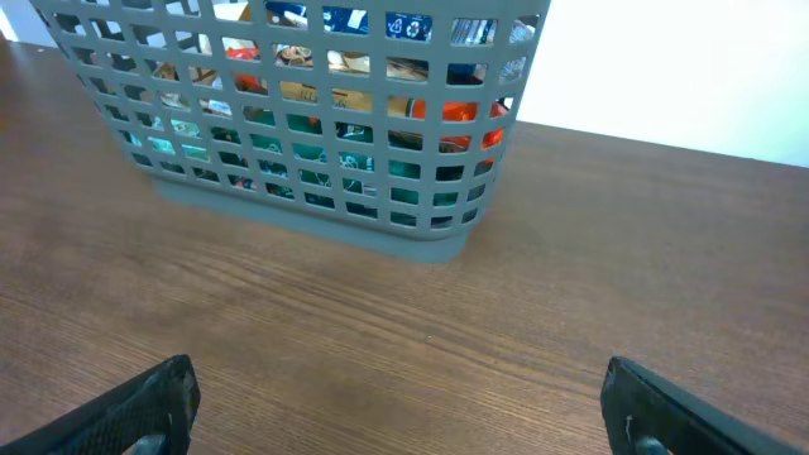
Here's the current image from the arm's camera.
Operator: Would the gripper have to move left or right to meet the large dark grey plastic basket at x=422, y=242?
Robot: right
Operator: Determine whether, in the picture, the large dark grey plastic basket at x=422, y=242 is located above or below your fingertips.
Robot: above
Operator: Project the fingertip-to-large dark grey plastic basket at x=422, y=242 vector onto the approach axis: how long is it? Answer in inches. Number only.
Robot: 9.1
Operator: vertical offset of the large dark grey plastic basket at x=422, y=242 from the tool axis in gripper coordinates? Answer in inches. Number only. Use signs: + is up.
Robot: -3.2
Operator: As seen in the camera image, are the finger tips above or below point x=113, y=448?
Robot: above
